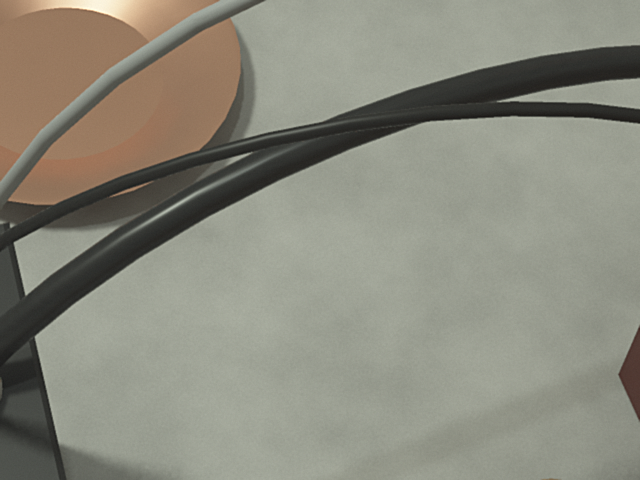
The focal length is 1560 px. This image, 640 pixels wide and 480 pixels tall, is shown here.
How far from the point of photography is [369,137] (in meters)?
0.441

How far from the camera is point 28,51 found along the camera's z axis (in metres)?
0.708

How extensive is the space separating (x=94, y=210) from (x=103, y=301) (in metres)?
0.046

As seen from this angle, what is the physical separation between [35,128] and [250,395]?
0.527ft

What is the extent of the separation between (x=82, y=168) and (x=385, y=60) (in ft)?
0.502

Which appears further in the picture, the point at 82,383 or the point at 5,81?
the point at 5,81

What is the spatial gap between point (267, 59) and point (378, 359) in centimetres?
16.5

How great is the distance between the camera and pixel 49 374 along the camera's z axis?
0.618m

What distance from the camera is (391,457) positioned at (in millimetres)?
606

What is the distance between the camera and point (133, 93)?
27.45 inches

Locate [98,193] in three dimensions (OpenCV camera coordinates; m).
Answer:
(-0.051, -0.011, 0.361)

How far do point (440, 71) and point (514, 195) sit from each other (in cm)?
7.6

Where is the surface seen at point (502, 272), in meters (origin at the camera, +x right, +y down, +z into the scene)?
(0.077, 0.014, 0.659)

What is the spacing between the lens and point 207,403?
0.615 m

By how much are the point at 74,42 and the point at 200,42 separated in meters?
0.059

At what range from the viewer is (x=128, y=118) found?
0.689 metres

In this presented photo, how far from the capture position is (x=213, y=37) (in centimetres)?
70.4

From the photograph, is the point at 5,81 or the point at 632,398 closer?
the point at 632,398

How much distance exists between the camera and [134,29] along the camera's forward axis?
71.9cm

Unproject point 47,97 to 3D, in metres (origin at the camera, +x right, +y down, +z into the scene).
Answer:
(-0.121, -0.063, 0.693)
